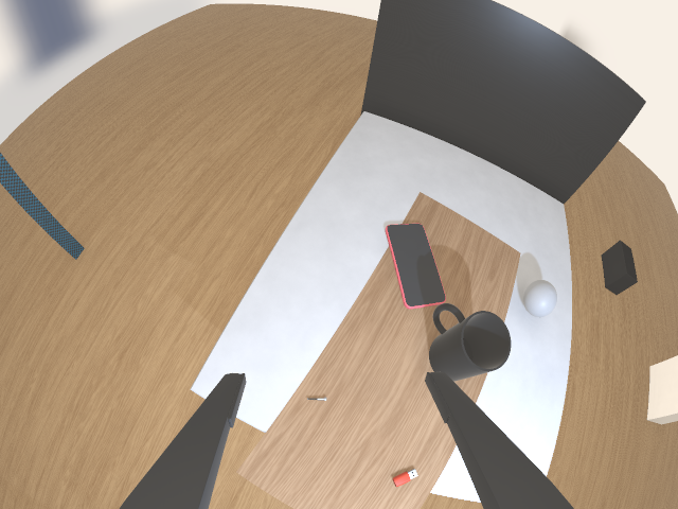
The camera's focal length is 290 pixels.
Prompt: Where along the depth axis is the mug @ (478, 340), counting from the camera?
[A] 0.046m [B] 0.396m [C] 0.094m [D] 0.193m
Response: [B] 0.396m

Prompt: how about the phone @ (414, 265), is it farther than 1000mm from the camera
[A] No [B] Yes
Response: [A] No

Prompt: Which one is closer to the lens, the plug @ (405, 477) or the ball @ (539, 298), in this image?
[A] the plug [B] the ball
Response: [A] the plug

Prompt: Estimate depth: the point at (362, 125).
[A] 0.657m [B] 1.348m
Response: [A] 0.657m

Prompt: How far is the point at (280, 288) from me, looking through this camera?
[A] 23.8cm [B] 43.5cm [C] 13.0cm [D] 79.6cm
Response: [B] 43.5cm

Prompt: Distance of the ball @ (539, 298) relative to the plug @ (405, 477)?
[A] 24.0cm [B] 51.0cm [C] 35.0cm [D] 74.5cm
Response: [C] 35.0cm

